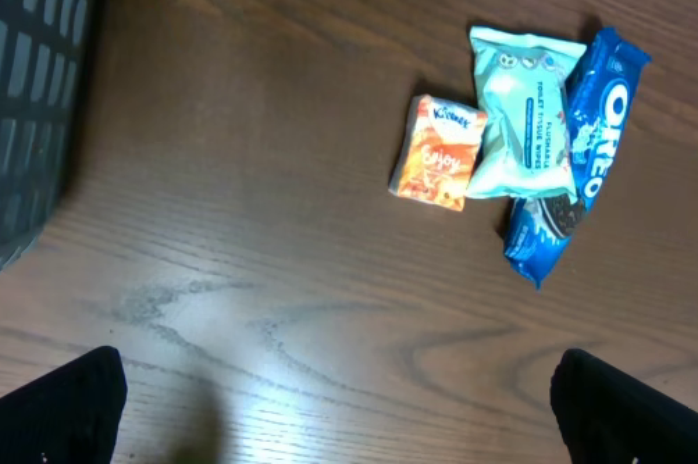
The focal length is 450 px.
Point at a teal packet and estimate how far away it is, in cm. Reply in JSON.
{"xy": [524, 63], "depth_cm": 31.0}
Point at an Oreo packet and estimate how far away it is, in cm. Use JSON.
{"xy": [547, 218], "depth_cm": 33.3}
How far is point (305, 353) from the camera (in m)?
0.35
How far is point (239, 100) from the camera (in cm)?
31.7
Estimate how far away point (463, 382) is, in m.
0.37
